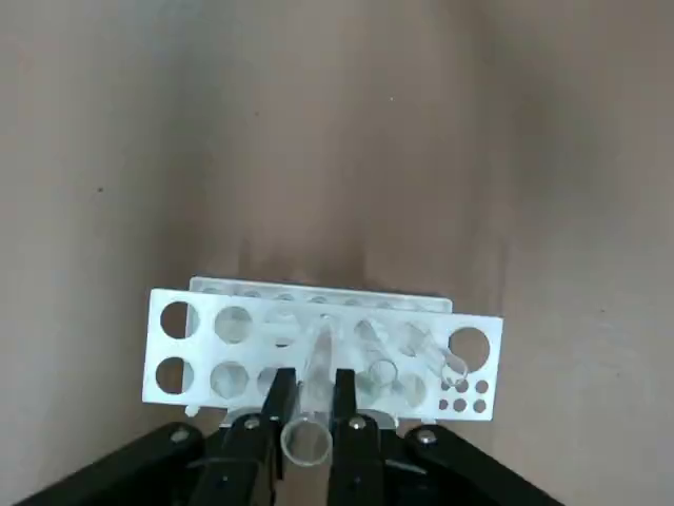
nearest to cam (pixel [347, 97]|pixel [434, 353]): Pixel [434, 353].
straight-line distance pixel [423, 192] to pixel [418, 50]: 12 centimetres.
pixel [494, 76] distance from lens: 36 centimetres.
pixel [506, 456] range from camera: 37 centimetres.
